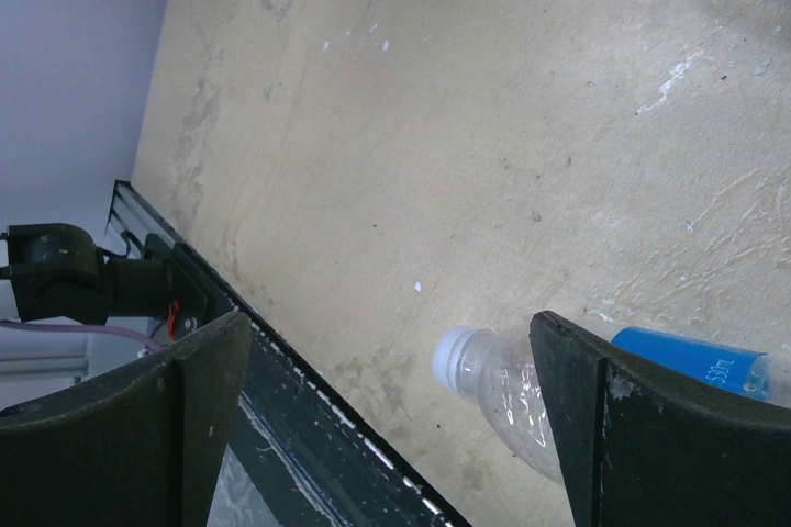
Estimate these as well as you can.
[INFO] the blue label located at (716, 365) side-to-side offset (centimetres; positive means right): 9.5
